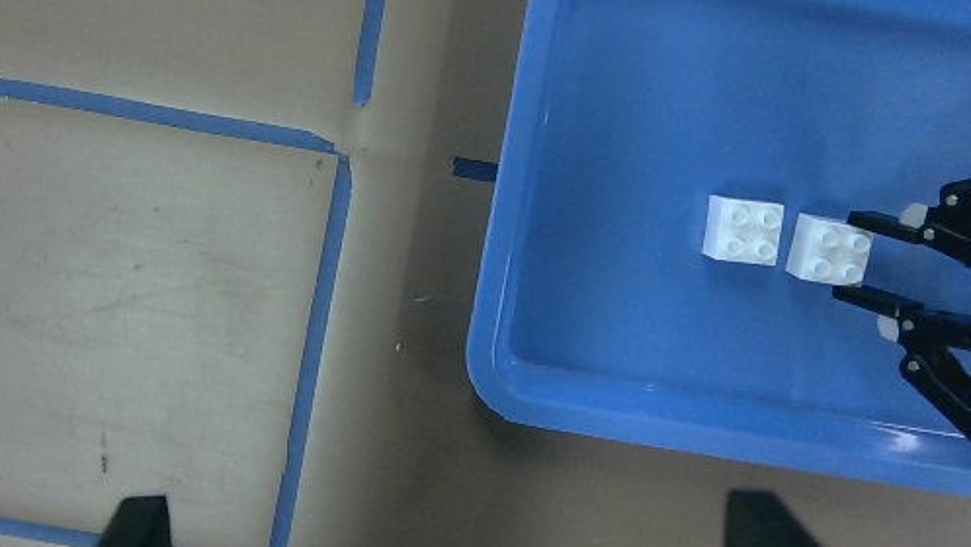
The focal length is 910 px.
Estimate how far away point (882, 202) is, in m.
0.483
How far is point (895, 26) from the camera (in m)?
0.475
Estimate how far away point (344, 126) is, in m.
0.486
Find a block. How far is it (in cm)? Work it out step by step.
Position in the image: (743, 227)
Edges: (705, 225), (778, 236)
Size in the image = sqrt((778 - 705)**2 + (236 - 225)**2) = 74 px
Physical size ~ 3.7 cm
Distance from the camera = focal length * physical size / size in the image = 910 * 3.7 / 74 = 45.5 cm
